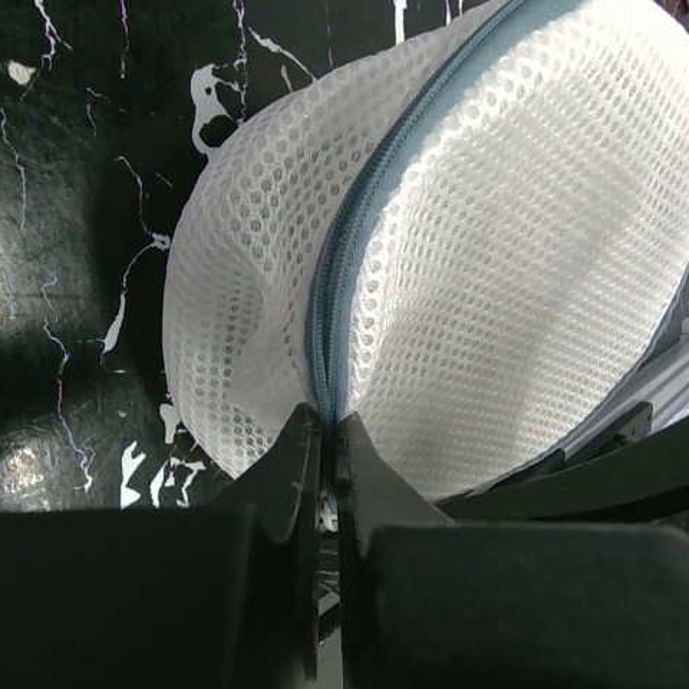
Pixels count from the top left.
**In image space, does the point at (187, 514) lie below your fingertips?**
yes

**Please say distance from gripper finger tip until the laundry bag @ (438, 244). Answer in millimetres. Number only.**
54

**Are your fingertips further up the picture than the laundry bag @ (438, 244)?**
no

